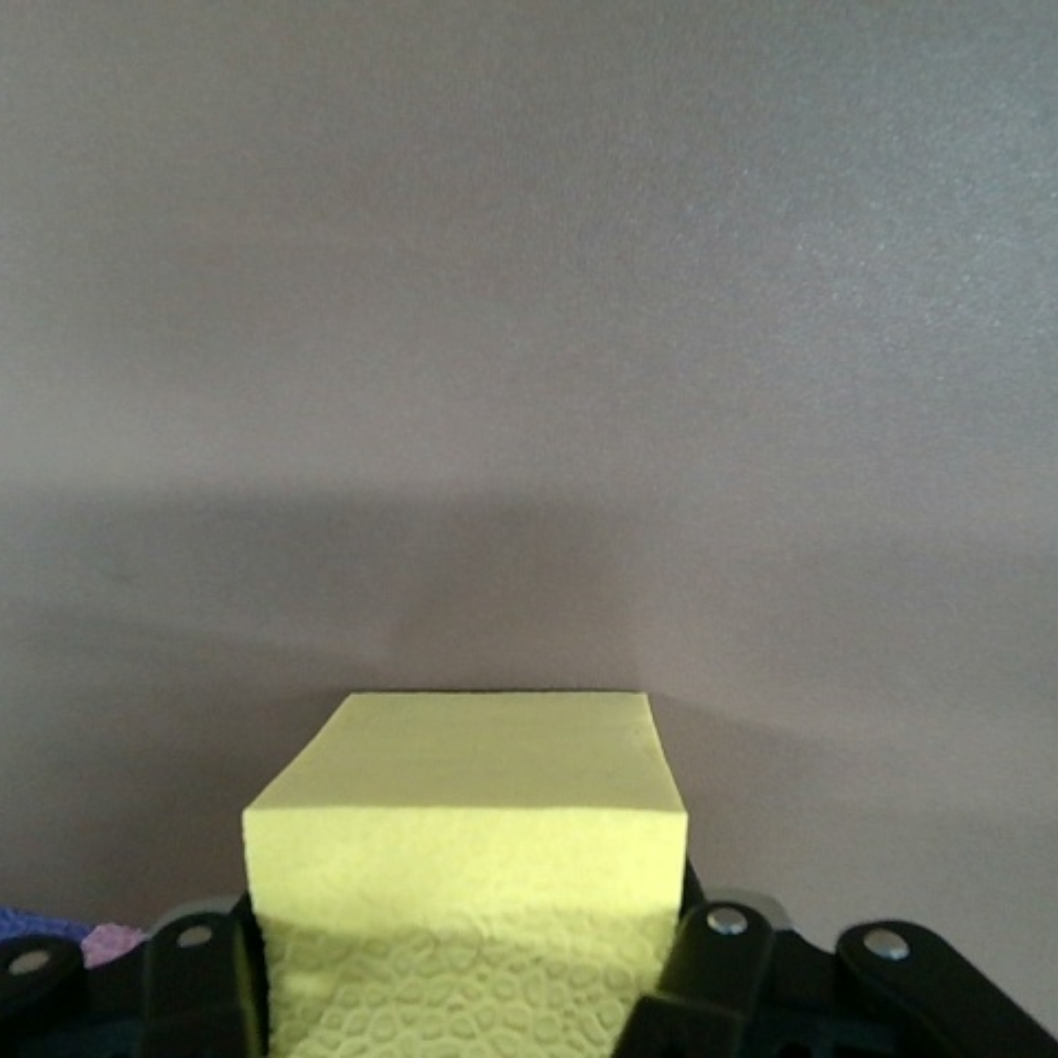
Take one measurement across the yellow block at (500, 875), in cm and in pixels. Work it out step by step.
Real size ≈ 5.8 cm
Edge pixels: (250, 875), (682, 875)
Size in the image = 682 − 250 = 432 px
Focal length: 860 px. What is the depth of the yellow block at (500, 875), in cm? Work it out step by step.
Distance = focal length × real size ÷ size in the image = 860 × 5.8 ÷ 432 = 11.5 cm
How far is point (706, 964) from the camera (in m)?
0.104
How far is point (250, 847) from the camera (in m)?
0.115
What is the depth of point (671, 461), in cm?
16.6
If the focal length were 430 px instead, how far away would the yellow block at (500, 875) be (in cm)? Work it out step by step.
Distance = focal length × real size ÷ size in the image = 430 × 5.8 ÷ 432 = 5.8 cm
